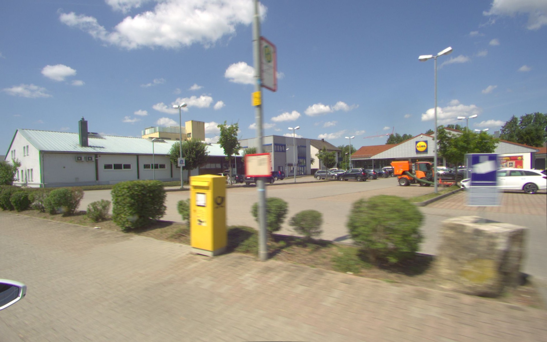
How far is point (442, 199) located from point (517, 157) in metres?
44.6

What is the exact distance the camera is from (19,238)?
22.8ft

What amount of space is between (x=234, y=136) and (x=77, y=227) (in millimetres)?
18787

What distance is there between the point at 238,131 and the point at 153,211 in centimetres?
1916

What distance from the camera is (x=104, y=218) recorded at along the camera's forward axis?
8394 mm

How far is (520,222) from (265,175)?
8.09 meters

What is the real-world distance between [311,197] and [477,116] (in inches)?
812

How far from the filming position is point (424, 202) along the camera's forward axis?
1153 cm

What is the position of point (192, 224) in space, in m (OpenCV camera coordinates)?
(-1.60, 0.90, 5.49)

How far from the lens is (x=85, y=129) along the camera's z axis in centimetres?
3513

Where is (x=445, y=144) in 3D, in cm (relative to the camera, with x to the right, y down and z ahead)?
(1219, -215, 1989)

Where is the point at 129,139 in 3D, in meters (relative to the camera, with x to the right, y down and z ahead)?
(-23.45, -5.71, 45.48)

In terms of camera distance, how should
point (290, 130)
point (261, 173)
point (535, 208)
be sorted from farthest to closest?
point (290, 130)
point (535, 208)
point (261, 173)

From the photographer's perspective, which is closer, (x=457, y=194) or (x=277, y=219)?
(x=277, y=219)

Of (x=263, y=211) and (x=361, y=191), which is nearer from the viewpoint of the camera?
(x=263, y=211)

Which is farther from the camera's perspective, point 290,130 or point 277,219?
point 290,130

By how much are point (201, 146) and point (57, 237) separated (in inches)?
1405

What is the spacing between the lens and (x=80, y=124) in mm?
35320

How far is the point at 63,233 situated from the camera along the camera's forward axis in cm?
719

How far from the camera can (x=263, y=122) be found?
4.39 m

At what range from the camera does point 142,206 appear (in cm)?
681

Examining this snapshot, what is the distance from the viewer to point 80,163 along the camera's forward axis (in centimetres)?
3304

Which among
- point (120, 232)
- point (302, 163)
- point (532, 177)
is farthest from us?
point (302, 163)
